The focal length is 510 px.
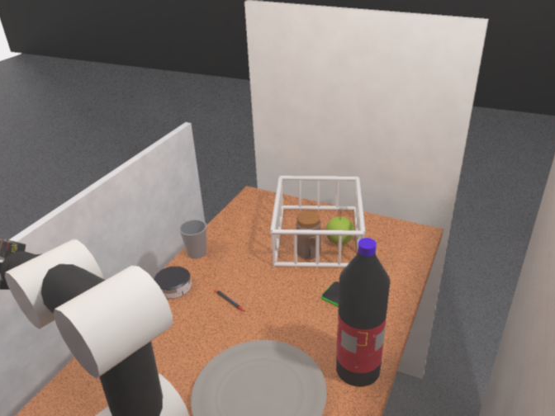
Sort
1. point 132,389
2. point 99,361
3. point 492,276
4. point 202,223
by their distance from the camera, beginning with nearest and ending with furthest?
1. point 99,361
2. point 132,389
3. point 202,223
4. point 492,276

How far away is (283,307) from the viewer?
3.797 feet

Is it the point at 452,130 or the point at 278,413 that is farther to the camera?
the point at 452,130

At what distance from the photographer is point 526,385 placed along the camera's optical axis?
81.9cm

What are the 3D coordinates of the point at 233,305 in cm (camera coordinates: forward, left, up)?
(116.9, 10.0, -22.3)

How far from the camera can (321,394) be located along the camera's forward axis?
3.098 ft

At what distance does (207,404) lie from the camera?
0.94 metres

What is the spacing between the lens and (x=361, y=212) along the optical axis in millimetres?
1266

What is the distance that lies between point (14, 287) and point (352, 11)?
991 mm

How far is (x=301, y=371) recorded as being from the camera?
99.3 cm

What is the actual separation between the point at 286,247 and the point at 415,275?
13.30 inches

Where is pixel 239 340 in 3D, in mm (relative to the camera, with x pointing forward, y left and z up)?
(1081, 81, -280)

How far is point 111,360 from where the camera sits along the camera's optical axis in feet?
1.92

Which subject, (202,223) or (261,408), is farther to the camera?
(202,223)

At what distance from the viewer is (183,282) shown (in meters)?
1.19

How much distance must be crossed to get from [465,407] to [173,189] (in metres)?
1.24

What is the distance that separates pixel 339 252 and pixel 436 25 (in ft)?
1.95
